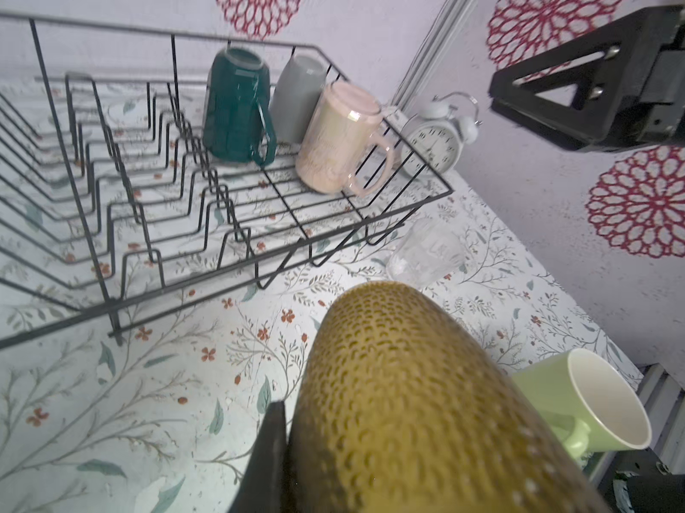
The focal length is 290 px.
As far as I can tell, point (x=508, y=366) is 0.405 meters from the camera.
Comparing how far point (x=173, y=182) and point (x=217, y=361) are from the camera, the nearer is point (x=217, y=361).
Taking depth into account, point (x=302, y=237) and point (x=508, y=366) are 0.306 meters apart.
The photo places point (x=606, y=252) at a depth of 0.616 meters.
